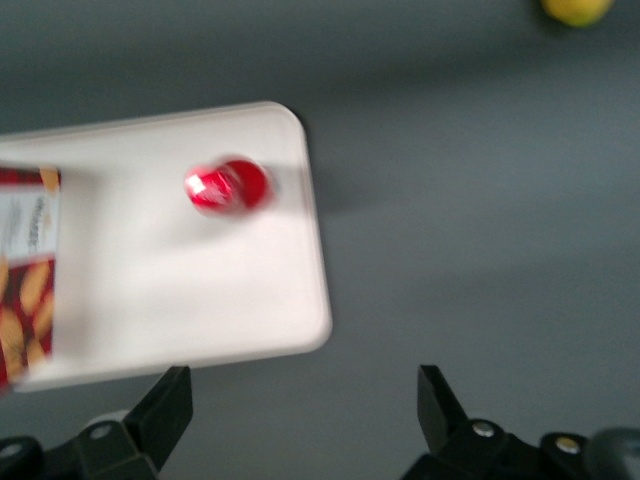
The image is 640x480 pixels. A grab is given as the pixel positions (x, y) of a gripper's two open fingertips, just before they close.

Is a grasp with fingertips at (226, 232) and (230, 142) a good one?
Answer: Yes

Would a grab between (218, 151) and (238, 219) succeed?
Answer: Yes

